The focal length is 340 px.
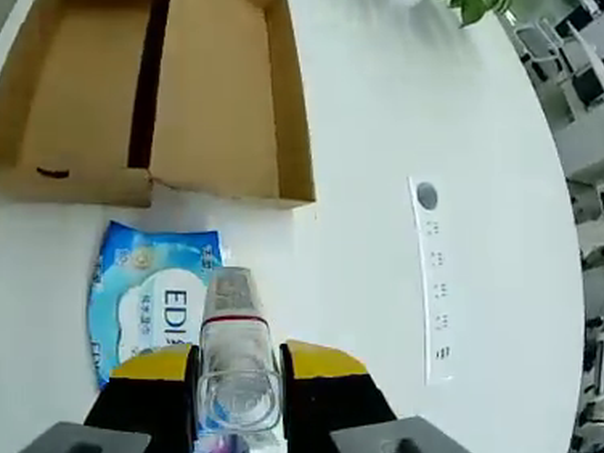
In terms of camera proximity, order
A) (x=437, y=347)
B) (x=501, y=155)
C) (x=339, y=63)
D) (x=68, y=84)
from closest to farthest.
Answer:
(x=68, y=84) < (x=437, y=347) < (x=339, y=63) < (x=501, y=155)

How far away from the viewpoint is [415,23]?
568mm

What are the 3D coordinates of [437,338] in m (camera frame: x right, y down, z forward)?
(0.182, 0.146, 0.403)

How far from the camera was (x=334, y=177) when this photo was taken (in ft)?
1.291

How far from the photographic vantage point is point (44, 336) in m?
0.235

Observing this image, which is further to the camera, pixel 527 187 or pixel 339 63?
pixel 527 187

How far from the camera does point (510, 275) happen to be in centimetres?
49.2

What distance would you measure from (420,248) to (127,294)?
34.2 centimetres

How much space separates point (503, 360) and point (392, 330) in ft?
0.847

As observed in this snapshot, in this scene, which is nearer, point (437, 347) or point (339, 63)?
point (437, 347)

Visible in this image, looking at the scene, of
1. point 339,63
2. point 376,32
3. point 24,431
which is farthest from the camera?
point 376,32

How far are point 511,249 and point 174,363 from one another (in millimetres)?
579

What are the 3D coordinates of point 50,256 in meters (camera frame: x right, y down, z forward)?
(-0.232, 0.034, 0.254)

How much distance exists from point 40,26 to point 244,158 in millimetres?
283

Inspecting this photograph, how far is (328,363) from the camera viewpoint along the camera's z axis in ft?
0.310

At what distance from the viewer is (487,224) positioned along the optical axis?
0.491 meters

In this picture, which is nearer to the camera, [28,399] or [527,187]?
[28,399]

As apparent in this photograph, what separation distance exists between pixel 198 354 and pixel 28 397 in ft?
0.871

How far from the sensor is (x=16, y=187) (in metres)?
0.210

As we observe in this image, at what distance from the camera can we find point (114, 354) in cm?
23.1

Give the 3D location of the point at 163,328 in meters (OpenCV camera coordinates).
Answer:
(-0.108, 0.084, 0.246)

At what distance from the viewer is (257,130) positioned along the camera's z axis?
13.34 inches

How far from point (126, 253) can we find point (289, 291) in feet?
0.541
